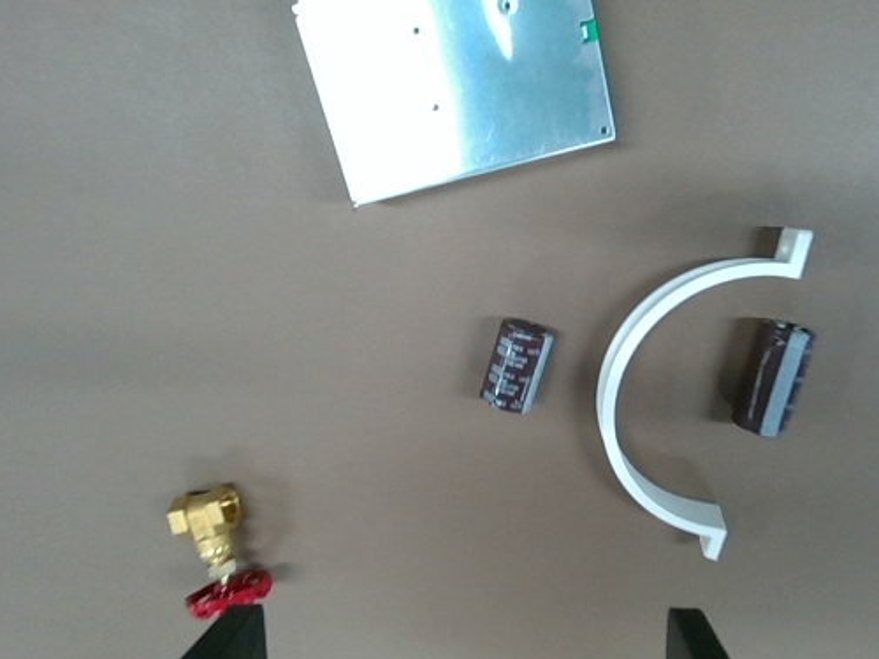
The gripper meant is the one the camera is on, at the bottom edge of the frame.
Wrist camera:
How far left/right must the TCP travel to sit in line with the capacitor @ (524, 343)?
0.019 m to the right
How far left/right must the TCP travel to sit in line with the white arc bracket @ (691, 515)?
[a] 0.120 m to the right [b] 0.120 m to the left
a
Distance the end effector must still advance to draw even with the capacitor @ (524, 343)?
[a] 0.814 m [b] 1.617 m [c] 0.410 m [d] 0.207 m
d
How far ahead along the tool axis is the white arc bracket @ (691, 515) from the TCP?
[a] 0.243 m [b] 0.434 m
a
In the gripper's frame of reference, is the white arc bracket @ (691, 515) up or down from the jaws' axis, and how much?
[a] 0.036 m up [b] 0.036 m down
b
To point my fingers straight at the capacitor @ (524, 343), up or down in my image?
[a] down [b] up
b
